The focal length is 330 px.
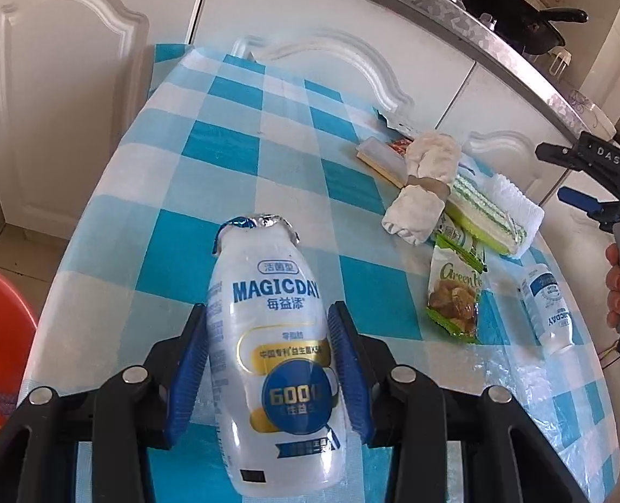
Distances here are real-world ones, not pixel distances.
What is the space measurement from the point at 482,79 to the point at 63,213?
2.763 feet

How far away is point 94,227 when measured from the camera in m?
0.146

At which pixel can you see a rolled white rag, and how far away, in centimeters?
[420, 194], 24.3 centimeters

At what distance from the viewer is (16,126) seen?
0.380m

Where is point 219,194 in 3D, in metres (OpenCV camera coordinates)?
(-0.057, -0.036, 0.203)

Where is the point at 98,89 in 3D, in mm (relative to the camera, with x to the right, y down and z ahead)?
(-313, -242, 378)

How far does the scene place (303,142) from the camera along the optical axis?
0.963ft

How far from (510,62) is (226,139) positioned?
18.25 inches

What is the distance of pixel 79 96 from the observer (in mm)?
379

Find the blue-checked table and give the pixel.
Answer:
[221, 134]

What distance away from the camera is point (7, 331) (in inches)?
7.76

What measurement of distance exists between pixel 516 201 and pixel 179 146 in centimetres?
33.7

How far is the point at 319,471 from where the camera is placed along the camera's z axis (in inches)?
3.25

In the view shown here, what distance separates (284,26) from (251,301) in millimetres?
407

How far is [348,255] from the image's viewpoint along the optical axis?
8.63 inches

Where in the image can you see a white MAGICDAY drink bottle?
[275, 302]

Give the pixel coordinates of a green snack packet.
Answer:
(456,291)

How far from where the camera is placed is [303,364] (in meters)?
0.093

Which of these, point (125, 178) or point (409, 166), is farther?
point (409, 166)

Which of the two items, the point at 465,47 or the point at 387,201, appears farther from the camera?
the point at 465,47

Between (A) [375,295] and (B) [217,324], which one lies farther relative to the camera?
(A) [375,295]
